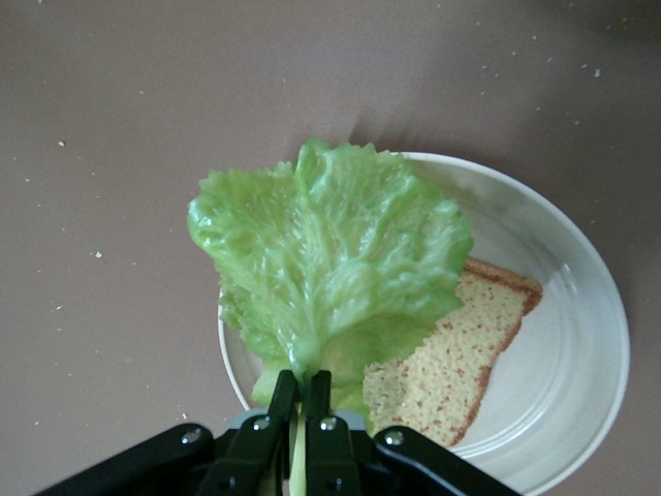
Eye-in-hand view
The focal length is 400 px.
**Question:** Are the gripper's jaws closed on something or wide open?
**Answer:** Closed on something

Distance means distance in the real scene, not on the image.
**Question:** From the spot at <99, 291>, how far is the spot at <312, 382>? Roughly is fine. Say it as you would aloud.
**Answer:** twenty-one centimetres

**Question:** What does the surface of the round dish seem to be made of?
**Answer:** It seems to be made of smooth, shiny plastic or ceramic.

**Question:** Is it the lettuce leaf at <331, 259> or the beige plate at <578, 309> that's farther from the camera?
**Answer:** the beige plate

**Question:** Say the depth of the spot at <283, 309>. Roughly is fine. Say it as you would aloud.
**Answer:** fourteen centimetres

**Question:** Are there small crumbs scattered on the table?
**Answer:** Yes, there are.

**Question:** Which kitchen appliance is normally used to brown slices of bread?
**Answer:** A toaster

